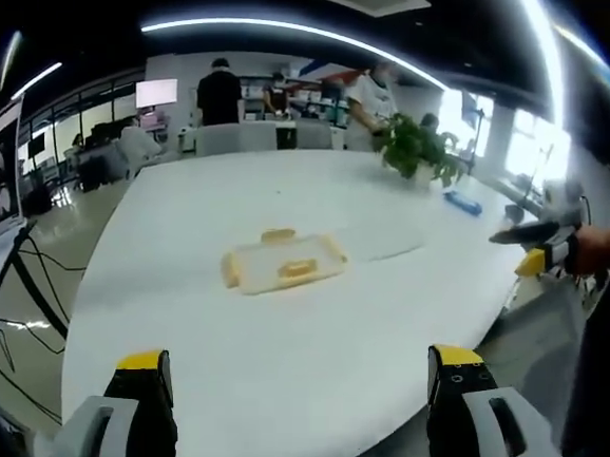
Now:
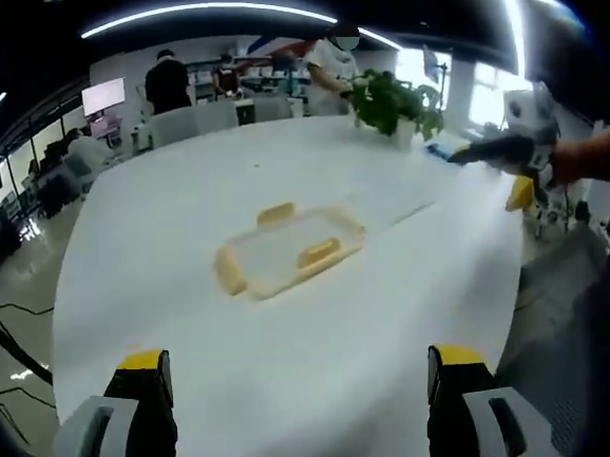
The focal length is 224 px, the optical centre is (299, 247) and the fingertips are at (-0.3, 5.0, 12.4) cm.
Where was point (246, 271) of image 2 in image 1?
[241, 273]
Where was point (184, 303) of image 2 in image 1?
[191, 286]
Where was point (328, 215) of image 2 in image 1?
[320, 242]
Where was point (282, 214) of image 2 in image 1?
[282, 236]
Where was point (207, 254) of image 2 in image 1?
[217, 255]
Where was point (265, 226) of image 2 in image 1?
[267, 242]
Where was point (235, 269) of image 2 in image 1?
[234, 270]
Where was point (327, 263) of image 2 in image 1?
[305, 278]
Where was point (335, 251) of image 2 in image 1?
[313, 271]
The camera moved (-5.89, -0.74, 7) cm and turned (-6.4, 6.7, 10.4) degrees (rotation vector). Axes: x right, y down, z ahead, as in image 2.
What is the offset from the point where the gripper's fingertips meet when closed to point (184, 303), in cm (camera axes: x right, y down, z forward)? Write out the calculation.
In image 1: (191, 286)
Lens distortion: large, but it mostly cancels out here
Without the rotation = (191, 286) rotated by (6.4, -6.7, -10.4) degrees = (166, 284)
Parallax in y = 284 - 303 = -19 px
Pixels from centre = 284 - 247 = 37 px
Depth = (focal length * move down - pixels from centre * move ahead) / parallax = (224 * (-0.74) - 37 * 7) / (-19) = (-165.76 - 259) / (-19) = -424.76 / (-19) = 22.4 cm
Right of the camera: about -13.1 cm
Down from the camera: about 6.4 cm
Offset = (right, down, depth) - fingertips = (-13.1, 6.4, 22.4) - (-0.3, 5.0, 12.4) = (-12.8, 1.4, 10.0) cm
Would the fingertips close on that exact spot? no
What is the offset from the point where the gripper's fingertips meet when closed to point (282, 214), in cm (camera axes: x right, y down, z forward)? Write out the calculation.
In image 1: (282, 236)
Lens distortion: small
Without the rotation = (282, 236) rotated by (6.4, -6.7, -10.4) degrees = (251, 216)
Parallax in x = 251 - 282 = -31 px
Pixels from centre = 251 - 299 = -48 px
Depth = (focal length * move right - pixels from centre * move ahead) / parallax = (224 * (-5.89) - (-48) * 7) / (-31) = (-1319.36 - (-336)) / (-31) = -983.36 / (-31) = 31.7 cm
Right of the camera = (x - centre x) * depth / focal length = (282 - 299) * 31.7 / 224 = -2.4 cm
Down from the camera = (y - centre y) * depth / focal length = (214 - 247) * 31.7 / 224 = -4.7 cm
Offset = (right, down, depth) - fingertips = (-2.4, -4.7, 31.7) - (-0.3, 5.0, 12.4) = (-2.1, -9.7, 19.3) cm
Would the fingertips close on that exact spot? no
